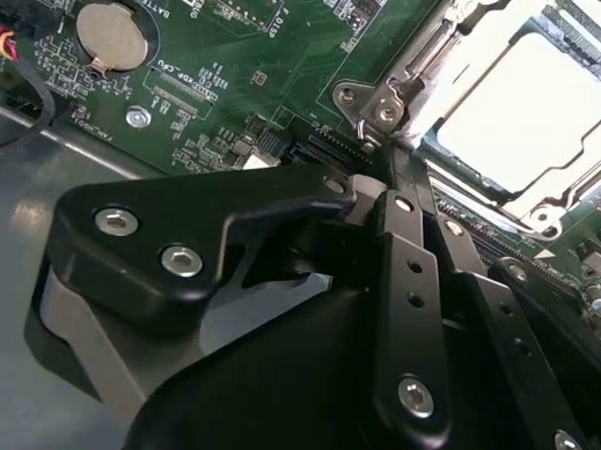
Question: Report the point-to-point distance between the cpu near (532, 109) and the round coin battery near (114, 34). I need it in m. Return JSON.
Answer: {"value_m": 0.127}

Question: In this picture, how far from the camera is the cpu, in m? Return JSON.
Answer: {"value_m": 0.142}

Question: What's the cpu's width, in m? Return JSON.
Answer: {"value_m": 0.044}

